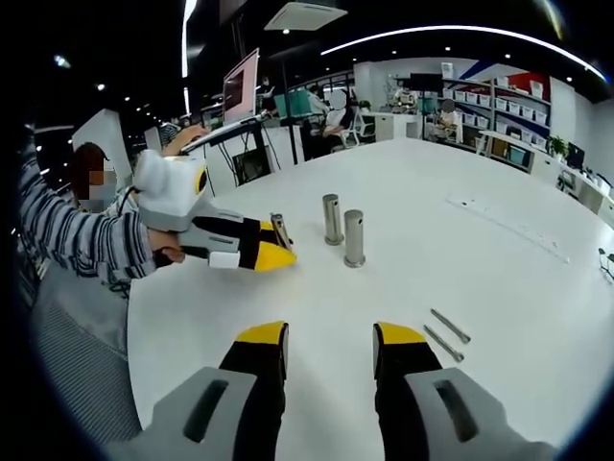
Subtracting the depth of the spot at (x=307, y=354) from that of the spot at (x=302, y=90) gives 1.24 m.
The actual distance between the spot at (x=347, y=110) and the spot at (x=337, y=400) is close to 2.66 m.
The spot at (x=347, y=110) has a depth from the camera of 2.17 m.
The distance between the lens and the spot at (x=341, y=112) is 2.19 m.
The distance from the camera to the spot at (x=324, y=82) is 4.45 m.
Looking through the camera, the spot at (x=337, y=400) is about 0.11 m away.
In this image, the depth of the spot at (x=165, y=206) is roughly 0.14 m.
Between the spot at (x=165, y=206) and the spot at (x=324, y=82), the distance is 6.01 m.
